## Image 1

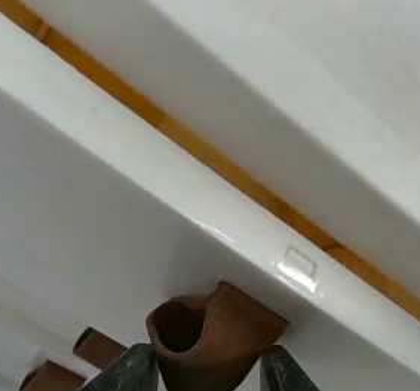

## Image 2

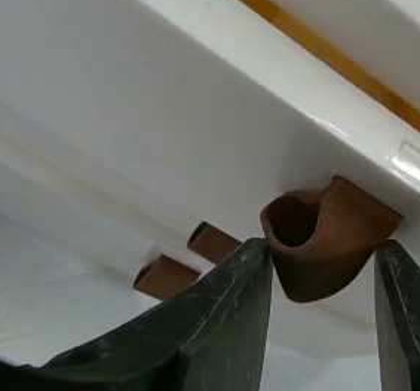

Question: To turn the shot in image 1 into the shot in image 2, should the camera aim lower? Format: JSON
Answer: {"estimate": "yes"}

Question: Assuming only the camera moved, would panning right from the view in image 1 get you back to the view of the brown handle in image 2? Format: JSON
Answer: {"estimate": "no"}

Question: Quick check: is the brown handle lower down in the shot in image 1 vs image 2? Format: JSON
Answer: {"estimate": "yes"}

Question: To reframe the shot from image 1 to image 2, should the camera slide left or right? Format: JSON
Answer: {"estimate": "left"}

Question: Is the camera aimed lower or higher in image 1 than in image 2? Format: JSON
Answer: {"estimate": "higher"}

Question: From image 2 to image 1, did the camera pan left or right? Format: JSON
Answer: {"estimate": "right"}

